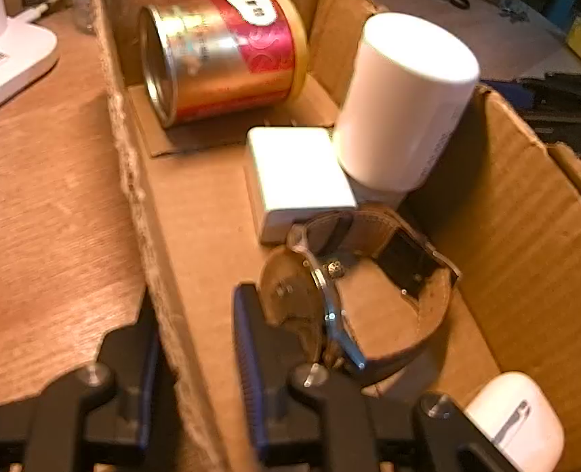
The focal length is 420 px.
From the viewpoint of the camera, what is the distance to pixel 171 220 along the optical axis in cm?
15.5

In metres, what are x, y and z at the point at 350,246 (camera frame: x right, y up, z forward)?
(0.023, -0.004, 0.159)

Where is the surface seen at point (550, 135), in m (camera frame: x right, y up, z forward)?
(0.111, 0.037, 0.145)

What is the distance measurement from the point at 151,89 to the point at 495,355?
0.191 meters

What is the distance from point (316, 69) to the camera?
223 mm

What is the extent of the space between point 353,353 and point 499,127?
97mm

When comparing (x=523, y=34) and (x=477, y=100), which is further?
(x=523, y=34)

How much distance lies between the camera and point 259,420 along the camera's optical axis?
0.076 meters

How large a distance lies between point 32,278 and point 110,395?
79mm

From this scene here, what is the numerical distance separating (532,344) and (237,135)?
156 mm

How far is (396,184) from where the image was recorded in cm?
15.1

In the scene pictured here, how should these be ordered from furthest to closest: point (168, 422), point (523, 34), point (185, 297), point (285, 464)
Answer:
point (523, 34) > point (185, 297) > point (168, 422) > point (285, 464)

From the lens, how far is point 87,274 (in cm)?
13.3

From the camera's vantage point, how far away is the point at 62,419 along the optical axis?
2.41 inches

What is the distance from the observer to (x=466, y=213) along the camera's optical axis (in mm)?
158

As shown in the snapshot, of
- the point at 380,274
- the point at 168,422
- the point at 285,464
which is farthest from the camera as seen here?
the point at 380,274

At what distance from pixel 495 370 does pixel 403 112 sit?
0.107 metres

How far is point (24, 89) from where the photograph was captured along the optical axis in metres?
0.177

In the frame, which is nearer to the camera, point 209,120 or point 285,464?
point 285,464

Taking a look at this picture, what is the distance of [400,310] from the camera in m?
0.155

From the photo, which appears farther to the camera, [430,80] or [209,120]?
[209,120]

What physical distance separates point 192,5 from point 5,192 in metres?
0.111

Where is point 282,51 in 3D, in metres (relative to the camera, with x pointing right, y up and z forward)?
(-0.001, 0.074, 0.158)
